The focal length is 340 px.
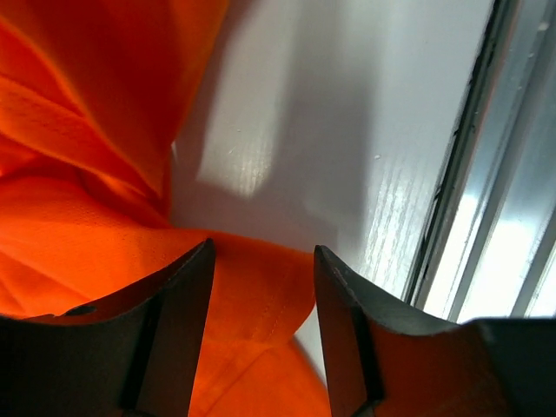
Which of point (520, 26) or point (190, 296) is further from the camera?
point (520, 26)

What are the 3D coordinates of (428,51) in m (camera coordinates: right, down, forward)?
(0.066, -0.069, 0.147)

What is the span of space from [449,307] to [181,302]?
0.14 m

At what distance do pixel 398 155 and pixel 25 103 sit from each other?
15.9 centimetres

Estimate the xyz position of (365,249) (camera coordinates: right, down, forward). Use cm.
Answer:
(4.6, 2.0, 17.7)

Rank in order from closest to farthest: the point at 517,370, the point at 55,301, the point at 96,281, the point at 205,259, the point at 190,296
the point at 517,370, the point at 190,296, the point at 205,259, the point at 96,281, the point at 55,301

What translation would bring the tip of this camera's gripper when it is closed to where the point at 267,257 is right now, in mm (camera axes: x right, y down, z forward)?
(2, 4, 6)

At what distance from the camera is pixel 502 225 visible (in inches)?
6.33

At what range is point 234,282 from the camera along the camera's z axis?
15.6cm

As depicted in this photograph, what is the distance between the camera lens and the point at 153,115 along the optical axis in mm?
151

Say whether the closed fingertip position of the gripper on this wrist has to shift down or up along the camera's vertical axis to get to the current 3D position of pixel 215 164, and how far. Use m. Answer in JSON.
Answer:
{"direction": "up", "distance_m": 0.042}

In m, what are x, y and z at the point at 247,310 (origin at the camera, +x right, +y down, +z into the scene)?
(-0.014, 0.047, 0.158)

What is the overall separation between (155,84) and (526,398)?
156 mm

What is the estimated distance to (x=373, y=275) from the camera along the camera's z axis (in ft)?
0.59

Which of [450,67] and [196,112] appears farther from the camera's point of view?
[196,112]

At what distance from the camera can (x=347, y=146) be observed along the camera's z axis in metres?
0.16

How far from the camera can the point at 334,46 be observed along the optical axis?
0.501 feet

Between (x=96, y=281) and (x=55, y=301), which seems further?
(x=55, y=301)

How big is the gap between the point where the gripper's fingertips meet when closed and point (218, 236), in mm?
22

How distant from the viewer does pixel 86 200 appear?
15.8cm

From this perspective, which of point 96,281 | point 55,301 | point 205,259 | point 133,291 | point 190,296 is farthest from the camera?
point 55,301

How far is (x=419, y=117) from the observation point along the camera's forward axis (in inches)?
6.09

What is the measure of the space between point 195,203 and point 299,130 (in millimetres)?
69

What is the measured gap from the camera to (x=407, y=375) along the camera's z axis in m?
0.05

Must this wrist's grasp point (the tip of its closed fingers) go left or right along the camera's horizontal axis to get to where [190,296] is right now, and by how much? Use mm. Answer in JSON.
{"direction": "left", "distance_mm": 22}

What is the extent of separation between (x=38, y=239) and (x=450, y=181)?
0.636ft

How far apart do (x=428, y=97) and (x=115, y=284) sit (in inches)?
6.62
